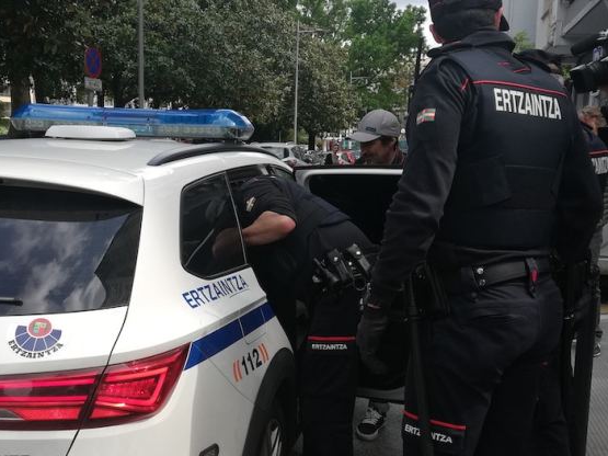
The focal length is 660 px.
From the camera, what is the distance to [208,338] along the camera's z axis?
206 cm

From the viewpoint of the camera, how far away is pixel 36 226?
1.93 meters

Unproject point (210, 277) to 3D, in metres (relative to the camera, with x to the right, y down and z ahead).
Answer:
(-0.33, 0.18, 2.35)

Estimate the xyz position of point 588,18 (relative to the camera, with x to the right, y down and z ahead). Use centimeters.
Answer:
(654, -482, 1516)

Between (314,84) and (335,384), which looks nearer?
(335,384)

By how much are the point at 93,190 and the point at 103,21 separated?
1923 centimetres

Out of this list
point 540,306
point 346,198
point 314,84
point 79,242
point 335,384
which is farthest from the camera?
point 314,84

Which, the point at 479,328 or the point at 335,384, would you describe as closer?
the point at 479,328

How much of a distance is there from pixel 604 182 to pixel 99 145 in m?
2.66

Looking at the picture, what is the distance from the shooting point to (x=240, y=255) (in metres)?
2.80

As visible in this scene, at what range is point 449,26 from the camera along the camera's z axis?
238cm

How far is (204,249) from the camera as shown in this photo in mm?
2428

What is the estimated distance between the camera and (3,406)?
5.42 feet

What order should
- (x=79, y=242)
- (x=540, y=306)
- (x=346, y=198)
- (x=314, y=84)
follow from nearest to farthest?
(x=79, y=242) → (x=540, y=306) → (x=346, y=198) → (x=314, y=84)

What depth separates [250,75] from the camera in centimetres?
2678

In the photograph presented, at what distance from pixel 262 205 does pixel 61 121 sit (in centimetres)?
184

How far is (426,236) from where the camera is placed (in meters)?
2.06

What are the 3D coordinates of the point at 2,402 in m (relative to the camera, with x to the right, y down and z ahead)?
(-0.75, 0.43, 1.65)

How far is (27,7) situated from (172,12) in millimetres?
14850

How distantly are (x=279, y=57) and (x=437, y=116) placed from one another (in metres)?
31.5

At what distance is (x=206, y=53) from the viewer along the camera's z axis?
24.3 m

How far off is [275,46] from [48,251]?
1199 inches

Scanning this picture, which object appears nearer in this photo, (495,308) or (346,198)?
(495,308)
